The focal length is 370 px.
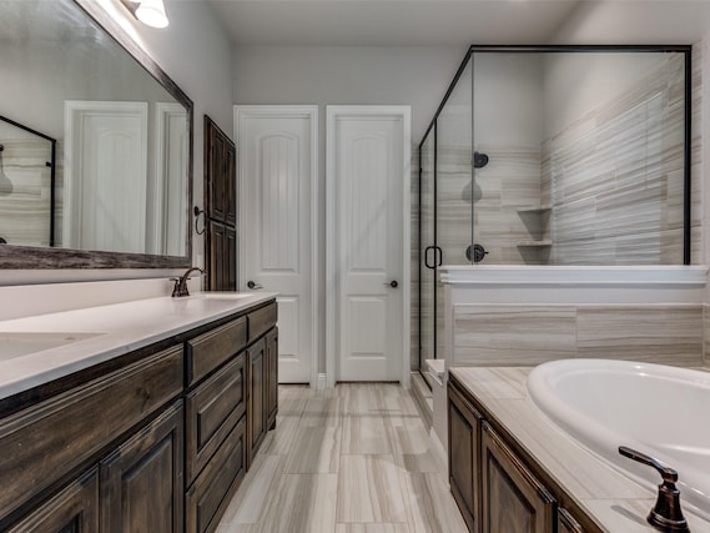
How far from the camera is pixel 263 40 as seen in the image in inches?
120

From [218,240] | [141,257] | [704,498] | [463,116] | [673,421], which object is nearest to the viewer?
[704,498]

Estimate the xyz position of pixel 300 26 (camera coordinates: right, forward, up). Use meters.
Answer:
(-0.43, 2.87, 1.87)

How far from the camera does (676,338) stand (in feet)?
5.44

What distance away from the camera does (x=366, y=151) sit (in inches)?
123

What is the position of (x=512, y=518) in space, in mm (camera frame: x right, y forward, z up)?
(413, 957, -661)

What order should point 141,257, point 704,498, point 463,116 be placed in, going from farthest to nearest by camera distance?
point 463,116 > point 141,257 > point 704,498

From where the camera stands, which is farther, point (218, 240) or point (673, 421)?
point (218, 240)

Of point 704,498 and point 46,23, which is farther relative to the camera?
point 46,23

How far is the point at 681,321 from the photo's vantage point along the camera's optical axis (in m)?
1.66

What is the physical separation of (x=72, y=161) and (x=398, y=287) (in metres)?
2.34

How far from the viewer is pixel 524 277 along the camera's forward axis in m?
1.68

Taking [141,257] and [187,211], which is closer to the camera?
[141,257]

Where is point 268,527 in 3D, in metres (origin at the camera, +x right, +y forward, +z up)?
(-0.34, 1.46, -1.03)

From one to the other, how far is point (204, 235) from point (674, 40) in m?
2.83

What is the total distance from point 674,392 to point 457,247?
126 cm

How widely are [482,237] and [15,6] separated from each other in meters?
2.77

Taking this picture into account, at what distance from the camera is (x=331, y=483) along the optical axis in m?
1.75

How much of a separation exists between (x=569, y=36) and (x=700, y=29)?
1.35m

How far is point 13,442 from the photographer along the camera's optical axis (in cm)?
55

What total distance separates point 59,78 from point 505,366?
2078 mm

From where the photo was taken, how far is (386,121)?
3133mm

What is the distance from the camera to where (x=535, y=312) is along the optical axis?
167 cm
